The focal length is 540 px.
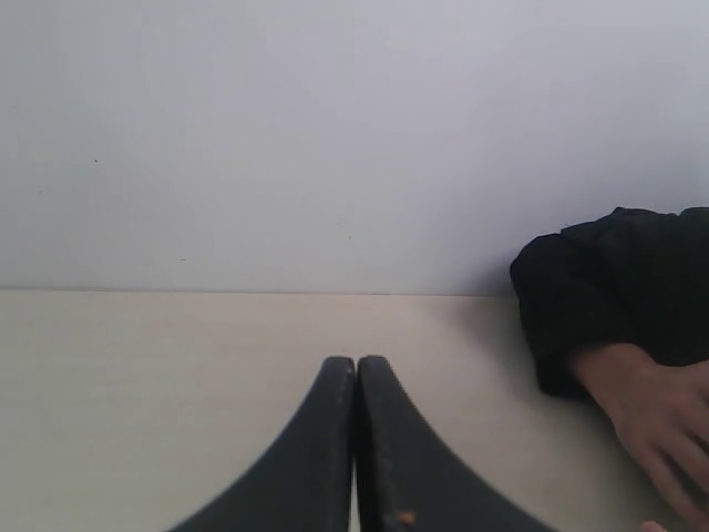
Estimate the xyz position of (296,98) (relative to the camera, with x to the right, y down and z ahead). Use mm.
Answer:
(-63, -164, 615)

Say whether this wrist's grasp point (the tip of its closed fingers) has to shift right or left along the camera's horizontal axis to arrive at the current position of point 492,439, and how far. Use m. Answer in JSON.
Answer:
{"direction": "right", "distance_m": 0.119}

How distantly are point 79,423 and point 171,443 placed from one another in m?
0.081

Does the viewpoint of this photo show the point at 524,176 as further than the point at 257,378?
Yes

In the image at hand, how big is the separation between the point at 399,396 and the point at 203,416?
0.412m

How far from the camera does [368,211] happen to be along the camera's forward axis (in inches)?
26.64

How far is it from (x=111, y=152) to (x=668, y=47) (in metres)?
0.643

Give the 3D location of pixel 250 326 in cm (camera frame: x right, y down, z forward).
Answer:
(-11.5, 9.3, 61.8)

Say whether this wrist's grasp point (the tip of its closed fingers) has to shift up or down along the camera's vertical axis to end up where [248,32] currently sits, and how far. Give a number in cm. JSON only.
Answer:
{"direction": "up", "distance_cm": 25.6}

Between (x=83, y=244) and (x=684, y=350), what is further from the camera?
(x=83, y=244)

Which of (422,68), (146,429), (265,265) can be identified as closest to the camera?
(146,429)

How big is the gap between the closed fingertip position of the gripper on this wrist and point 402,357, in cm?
46.9

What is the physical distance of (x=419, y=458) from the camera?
0.078m

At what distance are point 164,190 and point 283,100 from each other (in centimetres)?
17.6

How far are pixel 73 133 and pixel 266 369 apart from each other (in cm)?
34.0

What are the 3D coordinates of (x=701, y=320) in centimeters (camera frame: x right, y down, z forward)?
(31.3, 6.9, 49.5)

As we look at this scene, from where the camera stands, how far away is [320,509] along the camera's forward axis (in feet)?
0.211

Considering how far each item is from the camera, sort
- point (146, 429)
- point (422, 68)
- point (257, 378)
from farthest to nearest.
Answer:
point (422, 68) → point (257, 378) → point (146, 429)

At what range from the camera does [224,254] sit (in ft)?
2.240

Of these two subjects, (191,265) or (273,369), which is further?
(191,265)

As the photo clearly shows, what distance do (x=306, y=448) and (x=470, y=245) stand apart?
25.55 inches

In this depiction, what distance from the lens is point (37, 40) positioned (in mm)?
570

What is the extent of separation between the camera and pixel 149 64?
1.931ft

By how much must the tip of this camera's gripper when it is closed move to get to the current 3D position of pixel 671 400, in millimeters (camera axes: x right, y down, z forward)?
(226, 79, 269)

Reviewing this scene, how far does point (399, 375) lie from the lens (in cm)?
54.6

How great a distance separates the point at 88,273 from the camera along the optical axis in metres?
0.677

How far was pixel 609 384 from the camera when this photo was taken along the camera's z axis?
1.498ft
